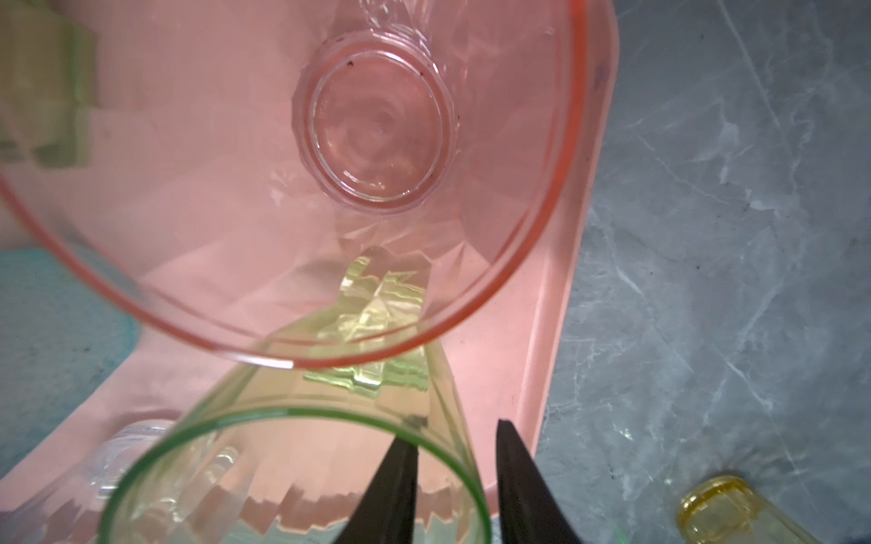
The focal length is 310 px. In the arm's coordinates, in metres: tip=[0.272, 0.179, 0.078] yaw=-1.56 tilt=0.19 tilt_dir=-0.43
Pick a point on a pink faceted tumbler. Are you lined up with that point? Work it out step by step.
Pink faceted tumbler: pixel (291, 172)
Spot straight below the gripper: (439, 333)
Offset right in the picture ≈ -0.062 m
Offset up in the picture ≈ 0.074 m
Picture right, in the arm's axes = (cos(yaw), sin(yaw)) = (cos(-1.56), sin(-1.56)) = (0.011, -1.000)
Picture up, in the arm's axes = (-sin(yaw), cos(yaw)) = (1.000, 0.011)
Move = offset right × picture right + offset up × picture up = -0.062 × (0.011, -1.000) + 0.074 × (1.000, 0.011) = (0.073, 0.063) m
Target = tip + move = (0.272, 0.179) + (0.073, 0.063) = (0.345, 0.242) m
Distance to move = √(0.073² + 0.063²) = 0.096 m
Lined up (within 0.02 m)? 0.096 ≥ 0.02, so no
